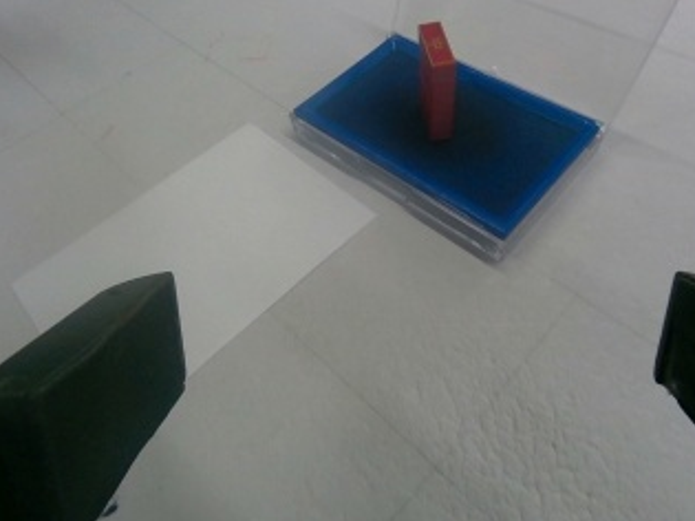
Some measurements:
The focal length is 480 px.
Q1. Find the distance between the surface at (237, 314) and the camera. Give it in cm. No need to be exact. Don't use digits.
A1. Twenty-two centimetres.

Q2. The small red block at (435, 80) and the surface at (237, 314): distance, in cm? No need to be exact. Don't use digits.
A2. Thirteen centimetres.

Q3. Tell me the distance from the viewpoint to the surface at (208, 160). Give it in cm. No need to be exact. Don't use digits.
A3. Twenty-seven centimetres.

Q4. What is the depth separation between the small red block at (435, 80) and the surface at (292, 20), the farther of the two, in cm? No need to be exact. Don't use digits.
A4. Thirteen centimetres.

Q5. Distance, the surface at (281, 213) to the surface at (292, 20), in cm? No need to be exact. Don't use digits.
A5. Seventeen centimetres.

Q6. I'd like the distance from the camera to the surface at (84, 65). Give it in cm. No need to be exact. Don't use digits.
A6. Thirty-four centimetres.

